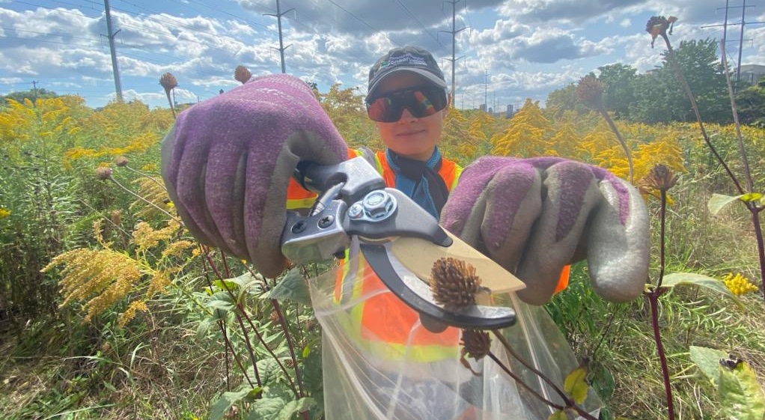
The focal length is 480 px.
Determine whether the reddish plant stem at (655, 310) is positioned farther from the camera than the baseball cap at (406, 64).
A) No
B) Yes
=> A
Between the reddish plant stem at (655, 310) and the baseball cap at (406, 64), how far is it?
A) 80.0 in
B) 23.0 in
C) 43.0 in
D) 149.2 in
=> B
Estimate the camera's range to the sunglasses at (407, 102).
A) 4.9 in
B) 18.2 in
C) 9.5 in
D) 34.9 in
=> D
